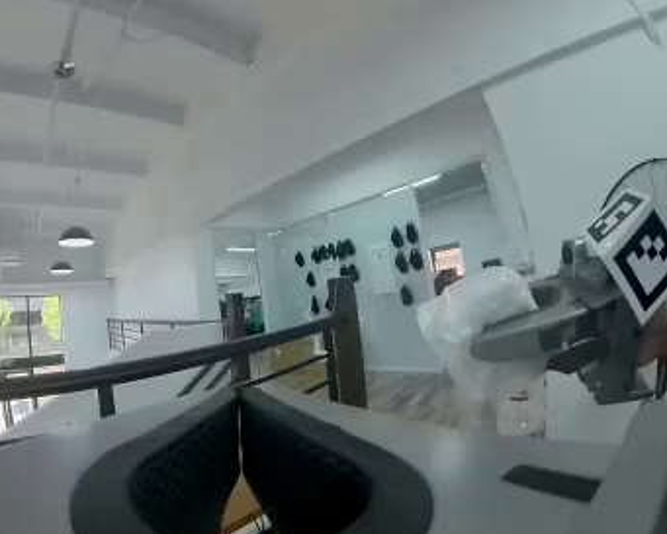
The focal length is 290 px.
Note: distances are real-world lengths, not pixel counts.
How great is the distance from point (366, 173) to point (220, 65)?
6.723ft

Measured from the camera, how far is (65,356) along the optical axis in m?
4.69

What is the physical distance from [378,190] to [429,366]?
7.644 feet

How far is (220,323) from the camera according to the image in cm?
291.8

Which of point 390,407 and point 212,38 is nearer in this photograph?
point 212,38

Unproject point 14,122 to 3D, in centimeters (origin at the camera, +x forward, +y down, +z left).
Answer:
(202.5, -186.8, 384.7)

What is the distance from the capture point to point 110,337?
551.6 centimetres

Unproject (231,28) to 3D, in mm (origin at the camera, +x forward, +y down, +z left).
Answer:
(2216, -2299, 813)

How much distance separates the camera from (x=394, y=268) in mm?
4024

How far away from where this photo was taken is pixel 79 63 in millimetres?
1858

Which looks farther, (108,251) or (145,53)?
(108,251)

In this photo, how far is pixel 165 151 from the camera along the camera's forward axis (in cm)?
370.7

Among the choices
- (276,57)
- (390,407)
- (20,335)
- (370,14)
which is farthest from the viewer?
(20,335)

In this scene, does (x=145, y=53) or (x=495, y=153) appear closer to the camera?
(x=145, y=53)

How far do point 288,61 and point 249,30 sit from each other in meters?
0.58

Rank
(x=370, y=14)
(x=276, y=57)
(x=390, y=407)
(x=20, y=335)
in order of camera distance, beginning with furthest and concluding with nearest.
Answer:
1. (x=20, y=335)
2. (x=390, y=407)
3. (x=276, y=57)
4. (x=370, y=14)

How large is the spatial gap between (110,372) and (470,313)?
45.37 inches

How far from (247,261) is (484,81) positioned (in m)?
4.41

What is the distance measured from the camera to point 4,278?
3518mm

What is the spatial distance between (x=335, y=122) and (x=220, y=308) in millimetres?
2980

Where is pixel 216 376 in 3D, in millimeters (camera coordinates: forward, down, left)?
(2547, 1057, 1045)

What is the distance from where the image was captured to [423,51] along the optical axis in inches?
68.91

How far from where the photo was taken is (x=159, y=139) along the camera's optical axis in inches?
145.83
